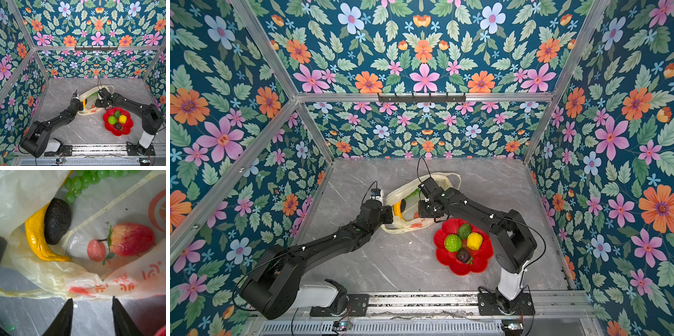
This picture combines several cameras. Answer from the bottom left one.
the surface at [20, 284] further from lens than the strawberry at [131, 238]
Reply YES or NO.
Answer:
YES.
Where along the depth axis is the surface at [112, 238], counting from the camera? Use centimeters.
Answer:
13.5 cm.
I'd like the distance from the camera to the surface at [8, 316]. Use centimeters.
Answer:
34.5 cm.
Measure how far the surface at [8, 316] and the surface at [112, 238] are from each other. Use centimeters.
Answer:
42.1 cm.
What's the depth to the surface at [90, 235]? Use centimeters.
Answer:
19.1 cm.
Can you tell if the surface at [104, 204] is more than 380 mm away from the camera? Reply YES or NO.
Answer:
NO.
